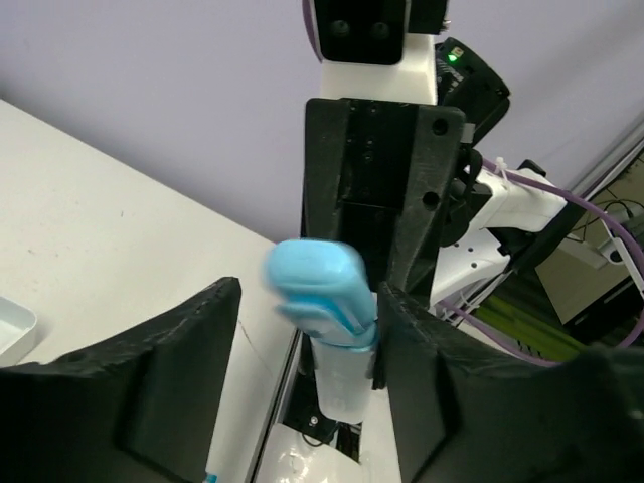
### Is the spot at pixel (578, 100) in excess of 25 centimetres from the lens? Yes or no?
yes

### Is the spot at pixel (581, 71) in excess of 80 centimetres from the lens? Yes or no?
no

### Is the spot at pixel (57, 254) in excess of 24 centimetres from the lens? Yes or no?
yes

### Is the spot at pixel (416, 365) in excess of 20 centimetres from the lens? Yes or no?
no

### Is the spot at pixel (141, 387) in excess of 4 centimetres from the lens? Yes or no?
yes

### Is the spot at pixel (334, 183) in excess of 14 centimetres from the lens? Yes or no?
yes

